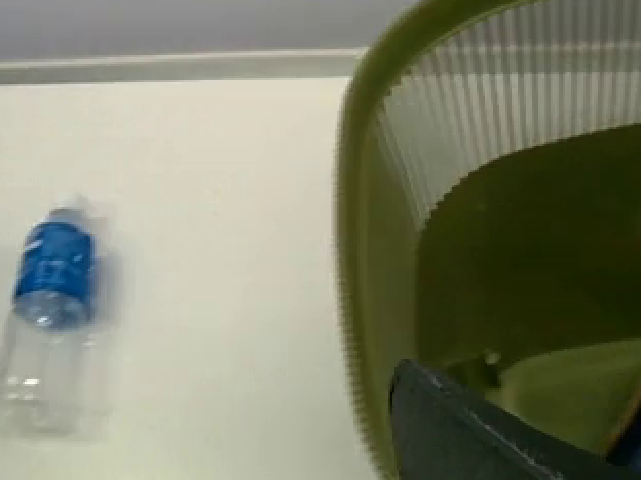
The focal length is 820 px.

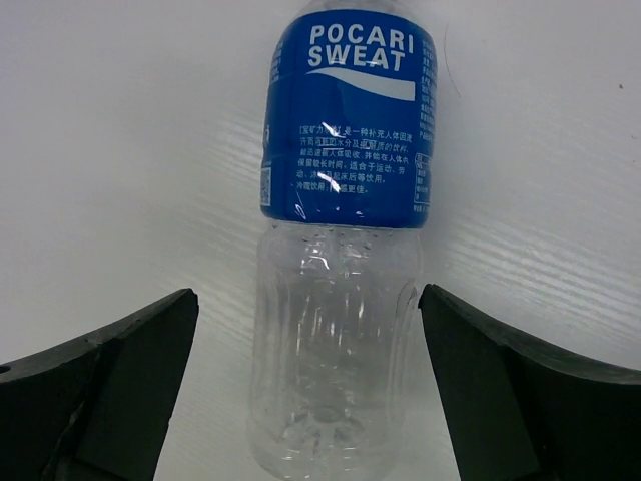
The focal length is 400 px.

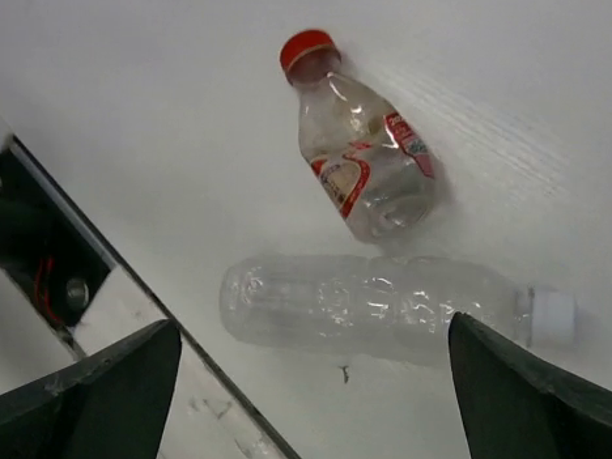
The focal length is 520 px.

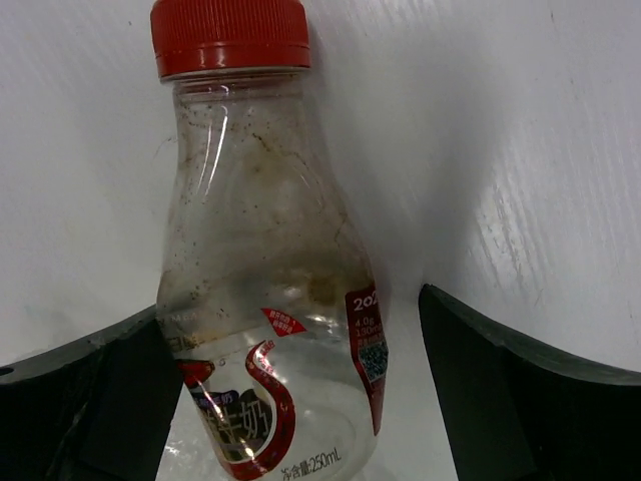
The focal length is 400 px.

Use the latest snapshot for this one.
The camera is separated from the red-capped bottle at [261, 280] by 11.0 cm.
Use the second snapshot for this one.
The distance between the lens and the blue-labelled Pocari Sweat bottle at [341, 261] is 18.5 cm.
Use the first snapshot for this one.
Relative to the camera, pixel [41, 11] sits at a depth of 82.9 cm.
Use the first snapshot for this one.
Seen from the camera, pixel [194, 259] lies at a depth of 66.4 cm.
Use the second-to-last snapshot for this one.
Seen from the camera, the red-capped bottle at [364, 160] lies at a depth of 30.2 cm.
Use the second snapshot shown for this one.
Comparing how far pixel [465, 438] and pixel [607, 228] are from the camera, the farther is pixel [607, 228].
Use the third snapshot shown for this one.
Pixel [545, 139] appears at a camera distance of 29.8 cm.
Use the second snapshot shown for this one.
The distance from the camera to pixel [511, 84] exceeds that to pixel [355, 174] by 4.2 cm.
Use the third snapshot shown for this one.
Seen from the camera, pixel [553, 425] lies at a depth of 7.8 cm.
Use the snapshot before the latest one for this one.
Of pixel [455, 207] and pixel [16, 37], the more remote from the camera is pixel [16, 37].
